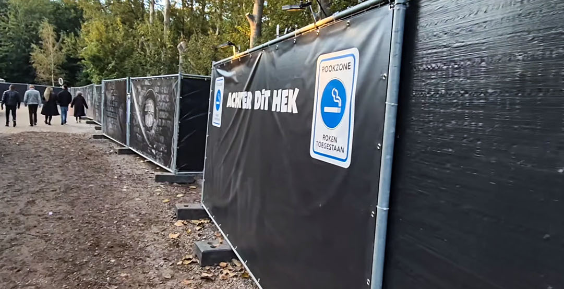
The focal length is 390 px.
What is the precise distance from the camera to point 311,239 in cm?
248

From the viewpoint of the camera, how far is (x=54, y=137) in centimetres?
1348

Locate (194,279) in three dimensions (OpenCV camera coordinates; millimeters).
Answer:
(-876, 1346, 3880)

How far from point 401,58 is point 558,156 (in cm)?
78

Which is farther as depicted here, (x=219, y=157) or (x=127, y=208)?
(x=127, y=208)

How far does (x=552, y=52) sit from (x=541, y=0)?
0.18 m

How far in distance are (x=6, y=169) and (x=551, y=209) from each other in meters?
9.59

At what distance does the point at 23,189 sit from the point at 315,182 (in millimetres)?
6375

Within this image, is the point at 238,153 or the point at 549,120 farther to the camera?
the point at 238,153

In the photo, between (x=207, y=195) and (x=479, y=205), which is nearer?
(x=479, y=205)

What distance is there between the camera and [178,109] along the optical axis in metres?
7.55

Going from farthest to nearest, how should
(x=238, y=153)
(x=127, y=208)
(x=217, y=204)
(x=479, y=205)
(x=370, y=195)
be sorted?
1. (x=127, y=208)
2. (x=217, y=204)
3. (x=238, y=153)
4. (x=370, y=195)
5. (x=479, y=205)

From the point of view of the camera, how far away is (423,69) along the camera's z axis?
1643 mm

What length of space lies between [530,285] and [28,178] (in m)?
8.49

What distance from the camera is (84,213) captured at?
567 centimetres

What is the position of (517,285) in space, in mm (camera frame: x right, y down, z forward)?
(730, 435, 1240)

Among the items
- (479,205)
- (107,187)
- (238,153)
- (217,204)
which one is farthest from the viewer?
(107,187)

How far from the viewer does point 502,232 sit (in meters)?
1.29

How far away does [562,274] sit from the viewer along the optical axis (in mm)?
1128

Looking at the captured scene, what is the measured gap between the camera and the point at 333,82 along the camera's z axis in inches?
89.6

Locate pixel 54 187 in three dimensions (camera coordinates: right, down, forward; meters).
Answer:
(-4.18, 0.79, 6.96)

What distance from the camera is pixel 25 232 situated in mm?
4753

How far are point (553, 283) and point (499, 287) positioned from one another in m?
0.18
